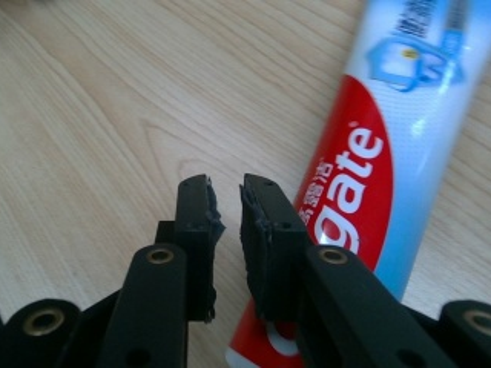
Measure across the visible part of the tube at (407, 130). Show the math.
Actual size ≈ 4.0 cm
Endpoints: (336, 103), (452, 147)
Size in the image = √((452 − 336)² + (147 − 103)²) = 124 px
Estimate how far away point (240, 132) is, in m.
0.151
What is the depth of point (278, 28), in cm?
17.0
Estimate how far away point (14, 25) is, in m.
0.217
